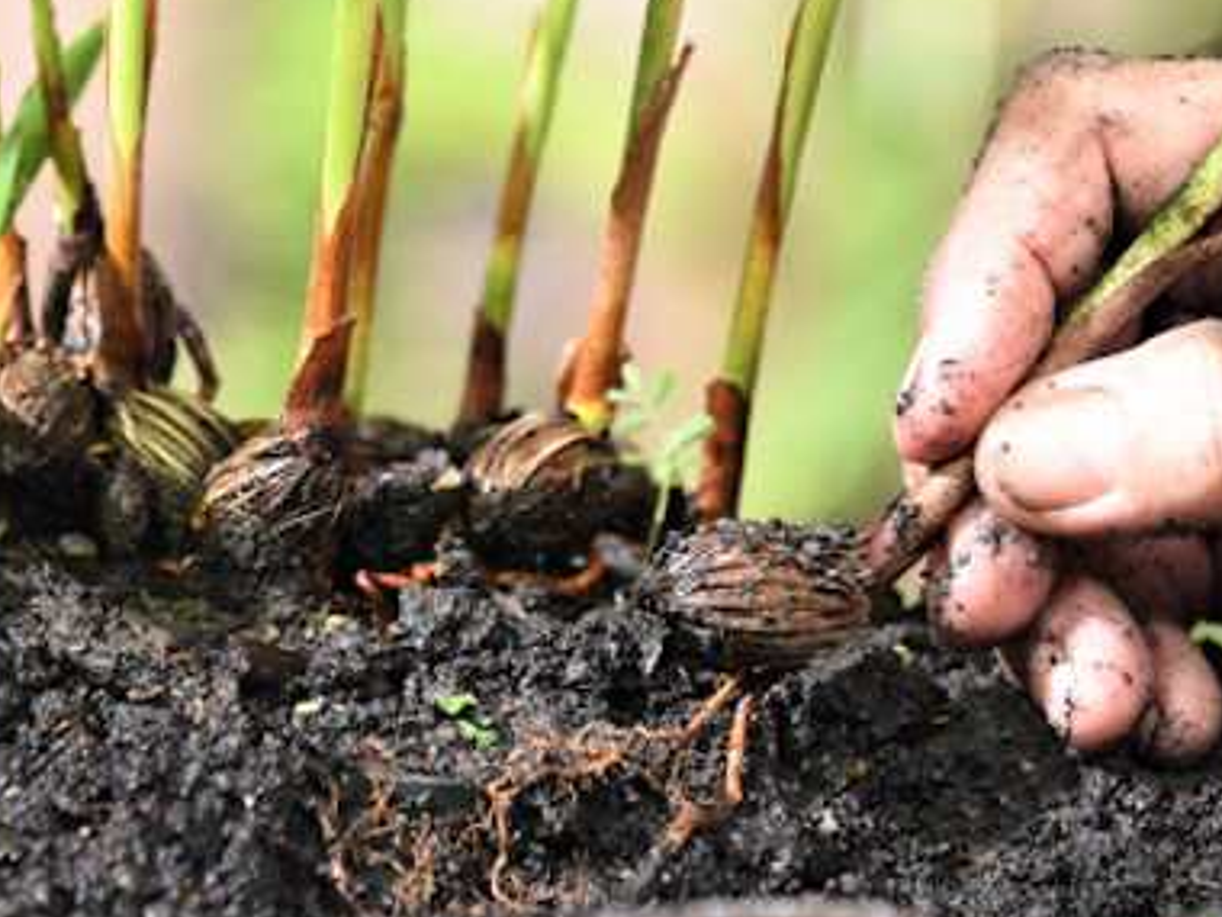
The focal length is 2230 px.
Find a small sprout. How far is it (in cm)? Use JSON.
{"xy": [667, 439], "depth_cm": 32.6}
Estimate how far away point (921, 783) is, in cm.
29.9
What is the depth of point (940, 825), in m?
0.294
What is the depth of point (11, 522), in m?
0.309
